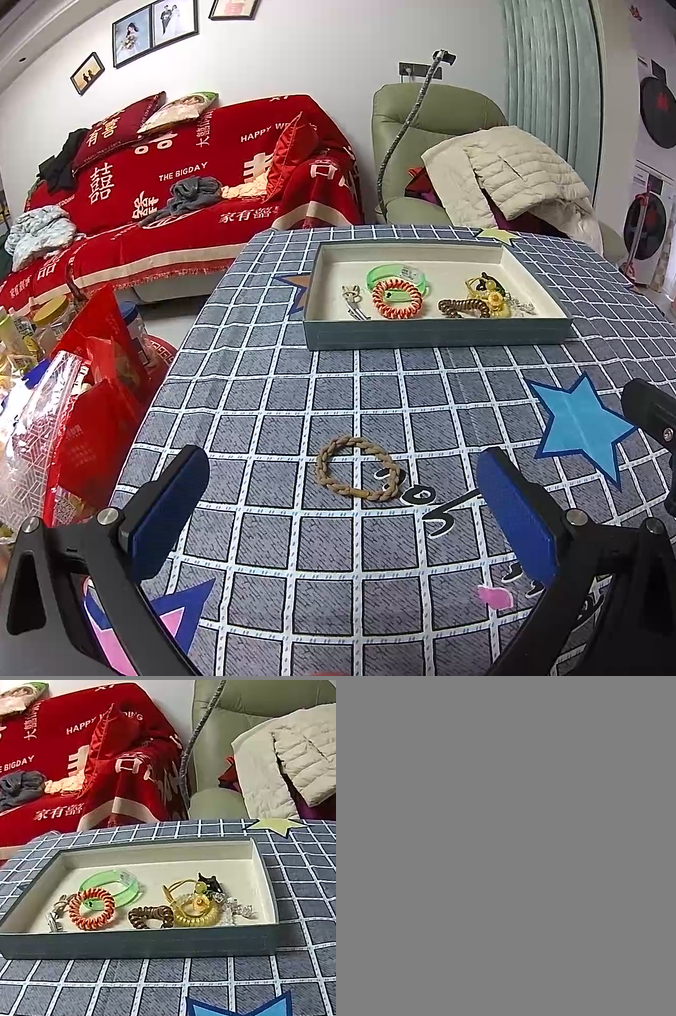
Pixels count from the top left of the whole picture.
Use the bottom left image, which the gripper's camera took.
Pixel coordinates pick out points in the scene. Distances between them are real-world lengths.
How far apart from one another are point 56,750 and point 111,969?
5.438ft

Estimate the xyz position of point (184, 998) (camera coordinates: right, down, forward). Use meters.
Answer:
(0.012, 0.122, 0.252)

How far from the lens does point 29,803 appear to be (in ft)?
4.574

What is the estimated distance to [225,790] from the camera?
3.405 ft

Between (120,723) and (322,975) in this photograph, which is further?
(120,723)

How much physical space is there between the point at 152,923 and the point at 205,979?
9.9 cm

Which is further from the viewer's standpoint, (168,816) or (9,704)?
(9,704)

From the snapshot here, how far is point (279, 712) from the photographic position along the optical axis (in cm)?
137.8

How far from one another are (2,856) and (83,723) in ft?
2.764

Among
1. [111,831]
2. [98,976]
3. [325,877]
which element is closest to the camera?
[98,976]

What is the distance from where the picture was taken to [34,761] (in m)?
1.725

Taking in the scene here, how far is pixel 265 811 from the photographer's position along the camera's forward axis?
82.0cm

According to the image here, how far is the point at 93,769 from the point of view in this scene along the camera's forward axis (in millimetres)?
1318

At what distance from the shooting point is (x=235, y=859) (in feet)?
1.563

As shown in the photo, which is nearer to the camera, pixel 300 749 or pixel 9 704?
pixel 300 749

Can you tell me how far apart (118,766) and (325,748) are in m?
0.644

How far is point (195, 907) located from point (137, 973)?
0.102m

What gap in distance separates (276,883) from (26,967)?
31.0 cm

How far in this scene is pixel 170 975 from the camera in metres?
0.280

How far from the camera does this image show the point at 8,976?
301 mm

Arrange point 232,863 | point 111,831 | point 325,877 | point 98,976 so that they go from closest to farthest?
1. point 98,976
2. point 325,877
3. point 232,863
4. point 111,831

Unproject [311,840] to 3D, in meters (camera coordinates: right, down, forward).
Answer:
(0.237, -0.020, 0.527)

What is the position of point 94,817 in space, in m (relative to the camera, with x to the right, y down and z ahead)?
(-0.250, -0.113, 1.135)
